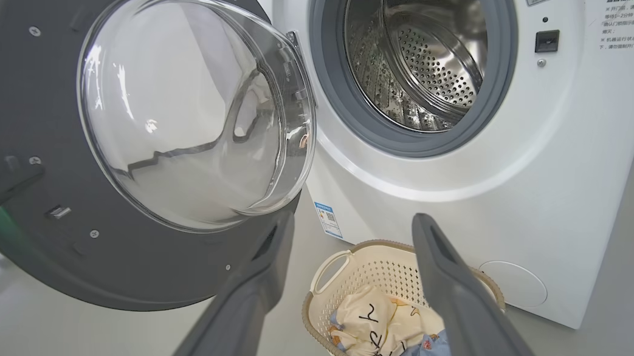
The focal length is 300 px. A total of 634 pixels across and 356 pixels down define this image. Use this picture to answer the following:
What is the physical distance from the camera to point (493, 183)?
39.1cm

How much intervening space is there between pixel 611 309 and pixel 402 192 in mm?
391

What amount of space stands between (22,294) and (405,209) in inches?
45.76

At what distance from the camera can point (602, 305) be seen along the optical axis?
45.1cm

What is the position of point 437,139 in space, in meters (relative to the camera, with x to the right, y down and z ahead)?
(0.178, -0.057, 0.432)

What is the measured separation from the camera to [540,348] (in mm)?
432

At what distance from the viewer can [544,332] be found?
1.471 feet

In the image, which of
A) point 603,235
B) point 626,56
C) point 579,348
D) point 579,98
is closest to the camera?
point 626,56

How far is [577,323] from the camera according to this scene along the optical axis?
1.336ft

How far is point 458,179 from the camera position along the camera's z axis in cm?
44.2

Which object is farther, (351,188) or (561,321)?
(351,188)

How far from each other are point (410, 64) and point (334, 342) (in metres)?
0.584

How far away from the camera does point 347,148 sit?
1.902 feet

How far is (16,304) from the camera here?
0.904m

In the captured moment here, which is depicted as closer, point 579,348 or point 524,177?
point 524,177

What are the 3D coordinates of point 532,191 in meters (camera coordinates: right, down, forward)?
(0.271, 0.018, 0.356)

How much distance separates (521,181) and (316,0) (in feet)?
1.255

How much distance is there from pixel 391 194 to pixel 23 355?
3.018 feet

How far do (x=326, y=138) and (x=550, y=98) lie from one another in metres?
0.380

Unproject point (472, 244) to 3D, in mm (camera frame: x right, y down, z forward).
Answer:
(250, 108, 468)

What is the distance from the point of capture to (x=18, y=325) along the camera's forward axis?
0.814 m

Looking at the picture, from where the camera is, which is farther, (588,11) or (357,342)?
(357,342)

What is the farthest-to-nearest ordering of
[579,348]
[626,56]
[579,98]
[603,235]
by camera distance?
[579,348] → [603,235] → [579,98] → [626,56]
